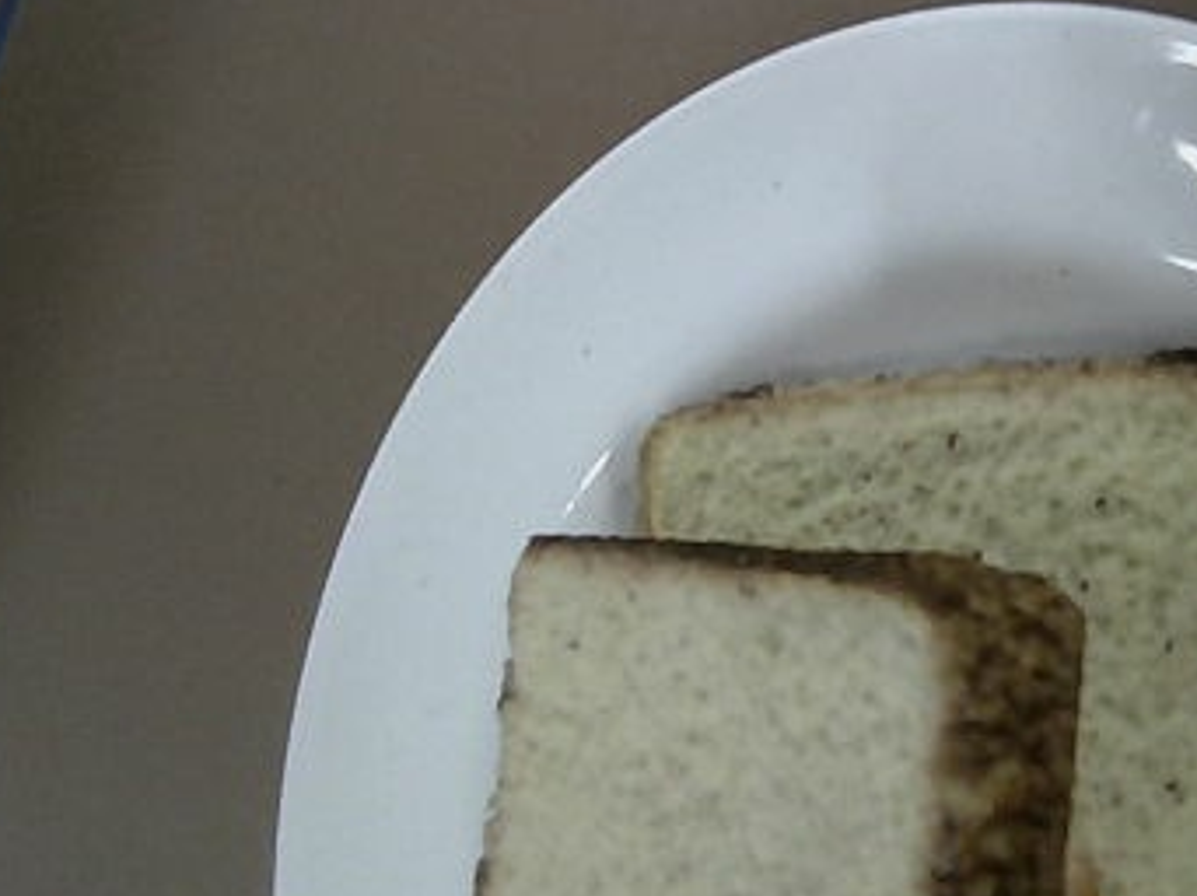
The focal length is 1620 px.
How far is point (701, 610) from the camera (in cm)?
15.6
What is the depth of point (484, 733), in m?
0.27
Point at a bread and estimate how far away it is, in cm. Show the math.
Position in the image: (771, 890)
Edges: (486, 843), (1059, 886)
Apparent span = √((1059 - 486)² + (886 - 843)²) = 575 px
Real span ≈ 5.7 cm
Depth = focal length × real span / apparent span = 1620 × 5.7 / 575 = 16.1 cm
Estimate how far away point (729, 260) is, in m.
0.26
